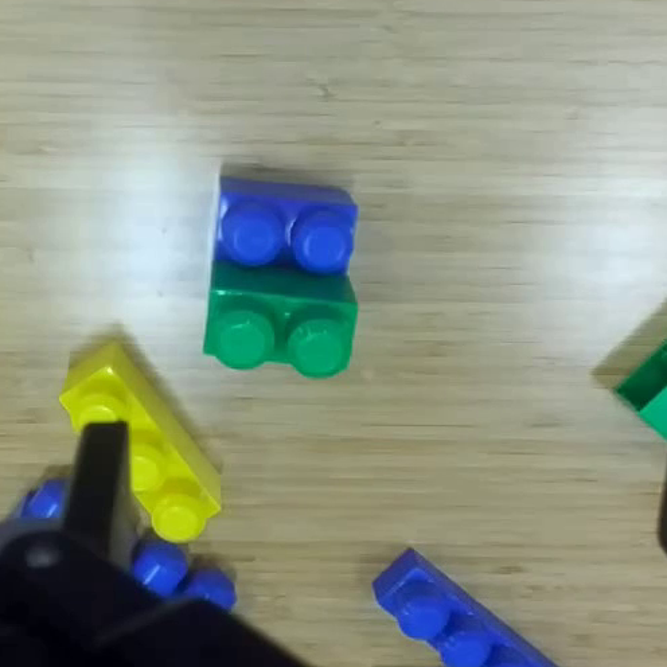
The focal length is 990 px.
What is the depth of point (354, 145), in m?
0.472
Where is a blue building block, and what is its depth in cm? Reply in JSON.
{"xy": [444, 619], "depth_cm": 52.1}
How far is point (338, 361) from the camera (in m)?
0.404
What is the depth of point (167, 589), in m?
0.522
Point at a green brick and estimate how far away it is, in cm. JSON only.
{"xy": [283, 312], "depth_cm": 41.1}
